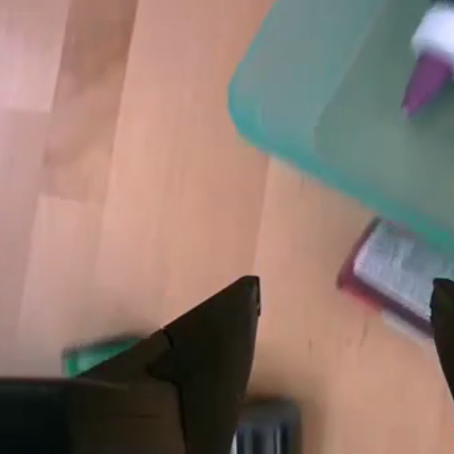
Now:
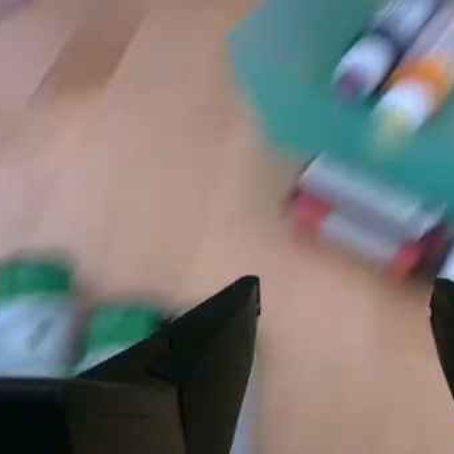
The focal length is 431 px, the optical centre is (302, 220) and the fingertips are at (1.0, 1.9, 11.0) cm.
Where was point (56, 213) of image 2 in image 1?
[108, 251]
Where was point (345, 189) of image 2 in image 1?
[404, 287]
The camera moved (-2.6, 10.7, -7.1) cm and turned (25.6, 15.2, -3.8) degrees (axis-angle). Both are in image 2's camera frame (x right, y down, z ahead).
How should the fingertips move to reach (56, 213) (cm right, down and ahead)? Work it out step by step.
In image 1: (108, 251)
Lens distortion: small
With the camera's turn undone = (108, 251) rotated by (-25.6, -15.2, 3.8) degrees = (-113, 473)
Parallax in y = 473 - 213 = 260 px
Pixels from centre = 473 - 220 = 253 px
Depth = (focal length · move down - pixels from centre · move ahead) / parallax = (431 · 10.7 - 253 · (-7.1)) / 260 = (4611.7 - (-1796.3)) / 260 = 6408 / 260 = 24.6 cm
Right of the camera = (x - centre x) · depth / focal length = (56 - 302) · 24.6 / 431 = -14.0 cm
Down from the camera = (y - centre y) · depth / focal length = (213 - 220) · 24.6 / 431 = -0.4 cm
Offset = (right, down, depth) - fingertips = (-14.0, -0.4, 24.6) - (1.0, 1.9, 11.0) = (-15.0, -2.3, 13.6) cm
Between the fingers? no
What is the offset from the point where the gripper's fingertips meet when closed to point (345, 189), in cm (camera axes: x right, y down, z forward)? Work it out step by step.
In image 1: (404, 287)
Lens distortion: small
With the camera's turn undone = (404, 287) rotated by (-25.6, -15.2, 3.8) degrees = (282, 515)
Parallax in y = 515 - 189 = 326 px
Pixels from centre = 515 - 220 = 295 px
Depth = (focal length · move down - pixels from centre · move ahead) / parallax = (431 · 10.7 - 295 · (-7.1)) / 326 = (4611.7 - (-2094.5)) / 326 = 6706.2 / 326 = 20.6 cm
Right of the camera = (x - centre x) · depth / focal length = (345 - 302) · 20.6 / 431 = 2.1 cm
Down from the camera = (y - centre y) · depth / focal length = (189 - 220) · 20.6 / 431 = -1.5 cm
Offset = (right, down, depth) - fingertips = (2.1, -1.5, 20.6) - (1.0, 1.9, 11.0) = (1.1, -3.4, 9.6) cm
Between the fingers? no
